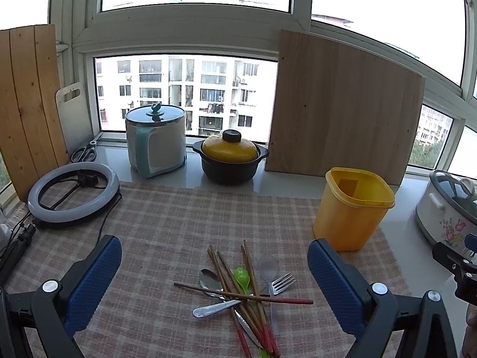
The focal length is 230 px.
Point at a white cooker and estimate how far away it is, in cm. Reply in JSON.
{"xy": [156, 139], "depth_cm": 54.9}
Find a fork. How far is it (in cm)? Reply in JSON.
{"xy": [282, 281], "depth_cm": 35.0}
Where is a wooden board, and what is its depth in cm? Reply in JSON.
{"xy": [22, 106], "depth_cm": 41.3}
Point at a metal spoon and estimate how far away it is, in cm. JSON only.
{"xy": [211, 280], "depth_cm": 35.1}
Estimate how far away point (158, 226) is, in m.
0.455
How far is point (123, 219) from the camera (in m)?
0.459
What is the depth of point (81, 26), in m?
0.536
